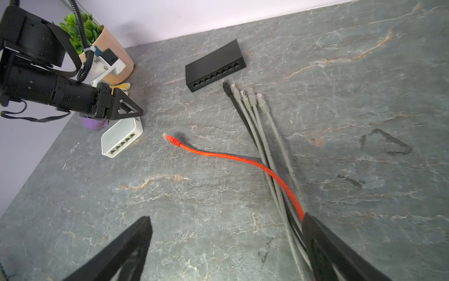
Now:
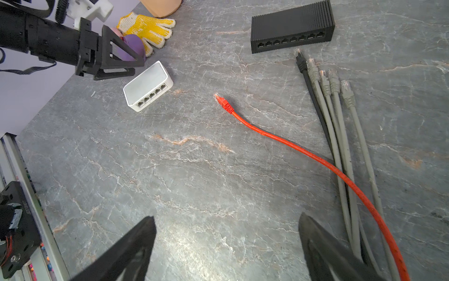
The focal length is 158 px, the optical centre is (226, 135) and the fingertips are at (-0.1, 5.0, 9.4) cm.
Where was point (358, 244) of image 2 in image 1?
[286, 222]
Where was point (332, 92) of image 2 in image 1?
[251, 105]
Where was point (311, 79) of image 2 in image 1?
[236, 99]
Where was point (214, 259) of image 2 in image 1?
out of view
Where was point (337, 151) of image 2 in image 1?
[261, 150]
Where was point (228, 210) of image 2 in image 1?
[189, 233]
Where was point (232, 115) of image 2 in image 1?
[181, 147]
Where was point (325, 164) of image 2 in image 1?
[254, 164]
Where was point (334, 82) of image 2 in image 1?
[251, 97]
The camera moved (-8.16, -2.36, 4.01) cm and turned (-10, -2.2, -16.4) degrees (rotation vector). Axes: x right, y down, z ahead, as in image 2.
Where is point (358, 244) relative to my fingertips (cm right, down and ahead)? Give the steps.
Match in image 1: (286, 222)
Lens distortion: small
Without the rotation = (286, 222) rotated by (10, 2.2, 16.4) degrees = (266, 203)
Parallax in x = 266 − 358 = -92 px
Pixels from centre = 266 − 226 = 40 px
Depth = (focal length × move right − pixels from centre × move ahead) ÷ parallax = (158 × (-8.16) − 40 × 4.01) ÷ (-92) = (-1289.28 − 160.4) ÷ (-92) = -1449.68 ÷ (-92) = 15.8 cm
Right of the camera ≈ 13.2 cm
Down from the camera ≈ 10.3 cm
Offset = (right, down, depth) − fingertips = (13.2, 10.3, 15.8) − (-0.1, 5.0, 9.4) = (13.3, 5.3, 6.4) cm
Would closing now pinch that exact spot? no
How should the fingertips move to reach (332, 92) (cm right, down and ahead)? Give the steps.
Match in image 1: (251, 105)
Lens distortion: small
Without the rotation = (251, 105) rotated by (10, 2.2, 16.4) degrees = (270, 85)
Parallax in x = 270 − 332 = -62 px
Pixels from centre = 270 − 226 = 44 px
Depth = (focal length × move right − pixels from centre × move ahead) ÷ parallax = (158 × (-8.16) − 44 × 4.01) ÷ (-62) = (-1289.28 − 176.44) ÷ (-62) = -1465.72 ÷ (-62) = 23.6 cm
Right of the camera ≈ 15.7 cm
Down from the camera ≈ -6.0 cm
Offset = (right, down, depth) − fingertips = (15.7, -6.0, 23.6) − (-0.1, 5.0, 9.4) = (15.8, -11.0, 14.2) cm
Would closing now pinch that exact spot? no
